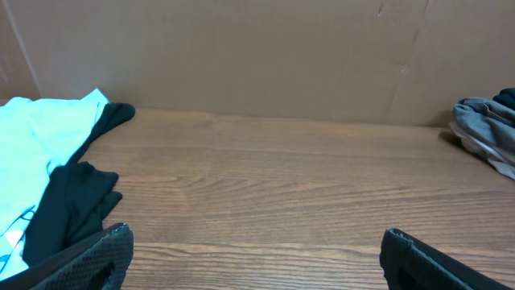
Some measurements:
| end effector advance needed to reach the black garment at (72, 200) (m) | 0.167 |
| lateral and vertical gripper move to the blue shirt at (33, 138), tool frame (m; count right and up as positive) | [-0.336, -0.088] |
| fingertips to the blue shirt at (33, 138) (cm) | 44.6 |
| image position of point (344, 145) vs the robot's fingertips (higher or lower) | higher |
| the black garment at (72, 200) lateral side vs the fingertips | left |
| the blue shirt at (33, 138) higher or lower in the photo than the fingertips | higher |
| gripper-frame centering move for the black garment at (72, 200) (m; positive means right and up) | [-0.212, -0.115] |
